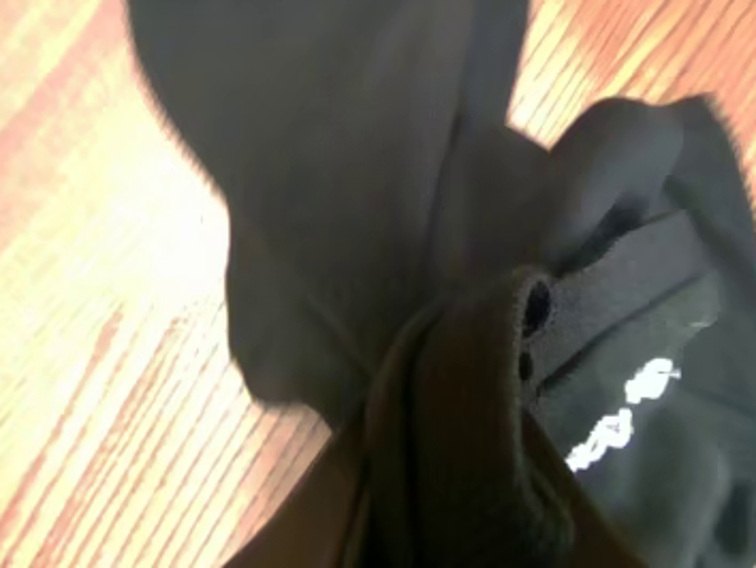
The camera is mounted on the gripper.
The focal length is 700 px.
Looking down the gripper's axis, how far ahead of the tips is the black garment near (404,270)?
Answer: 19.6cm from the fingertips.
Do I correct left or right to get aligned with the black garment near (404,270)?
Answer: The black garment near (404,270)? left.
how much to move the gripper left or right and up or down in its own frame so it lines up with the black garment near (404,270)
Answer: Go 1.9cm left and 10.1cm down.
